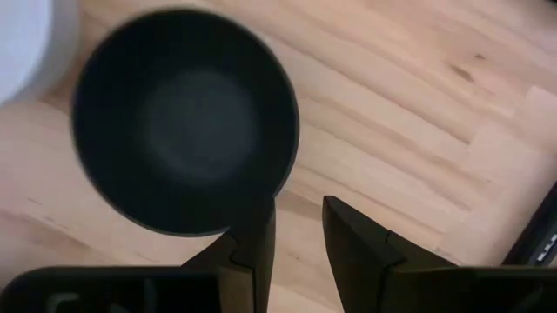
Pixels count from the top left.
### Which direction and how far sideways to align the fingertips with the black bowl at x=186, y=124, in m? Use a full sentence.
The horizontal offset in the image from the tool tip to the black bowl at x=186, y=124 is 0.089 m left.

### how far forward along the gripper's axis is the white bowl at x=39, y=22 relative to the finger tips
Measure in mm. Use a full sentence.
Depth-wise, along the approach, the white bowl at x=39, y=22 lies in front of the fingers by 99 mm.

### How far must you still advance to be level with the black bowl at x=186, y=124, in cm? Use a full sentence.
Along the tool axis, the black bowl at x=186, y=124 sits beyond the tool tip by 14.5 cm.

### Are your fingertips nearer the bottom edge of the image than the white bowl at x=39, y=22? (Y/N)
Y.

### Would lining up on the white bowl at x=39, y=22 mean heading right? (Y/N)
N.

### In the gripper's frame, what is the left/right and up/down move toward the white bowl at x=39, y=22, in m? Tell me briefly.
Move the gripper 0.160 m left and 0.075 m up.

